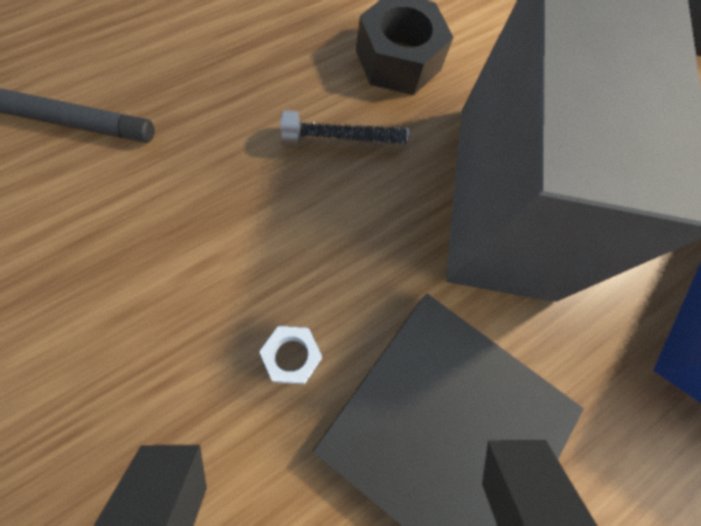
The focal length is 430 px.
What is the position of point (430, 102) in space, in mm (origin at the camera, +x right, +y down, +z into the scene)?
(39, -79, 209)

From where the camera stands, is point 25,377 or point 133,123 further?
point 133,123

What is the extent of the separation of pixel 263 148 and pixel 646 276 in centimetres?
17.9

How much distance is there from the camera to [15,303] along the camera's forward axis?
161 millimetres

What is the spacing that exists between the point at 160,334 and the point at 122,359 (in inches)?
0.61

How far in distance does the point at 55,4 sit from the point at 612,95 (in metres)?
0.247

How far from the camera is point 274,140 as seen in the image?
194 millimetres

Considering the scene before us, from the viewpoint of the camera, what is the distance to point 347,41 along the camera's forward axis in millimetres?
216

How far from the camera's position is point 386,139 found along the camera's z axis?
0.189 metres

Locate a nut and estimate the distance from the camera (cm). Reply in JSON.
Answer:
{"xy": [290, 336], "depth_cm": 15.6}

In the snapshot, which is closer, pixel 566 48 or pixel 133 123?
pixel 566 48

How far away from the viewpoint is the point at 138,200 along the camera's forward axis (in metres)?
0.178

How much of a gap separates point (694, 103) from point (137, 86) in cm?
21.2

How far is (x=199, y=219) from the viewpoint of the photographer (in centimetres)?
17.8

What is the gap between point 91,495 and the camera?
0.468 feet

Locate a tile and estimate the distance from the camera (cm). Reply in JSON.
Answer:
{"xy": [440, 419], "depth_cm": 15.2}

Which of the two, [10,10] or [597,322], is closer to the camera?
[597,322]

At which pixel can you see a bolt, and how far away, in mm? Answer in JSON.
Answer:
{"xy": [345, 133], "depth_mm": 186}

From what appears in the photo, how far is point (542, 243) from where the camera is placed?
0.427 feet

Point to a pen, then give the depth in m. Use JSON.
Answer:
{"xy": [75, 115], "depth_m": 0.178}

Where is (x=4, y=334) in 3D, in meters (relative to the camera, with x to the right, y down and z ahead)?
(-0.127, 0.026, 0.157)

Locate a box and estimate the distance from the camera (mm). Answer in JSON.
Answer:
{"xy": [578, 148], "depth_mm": 111}
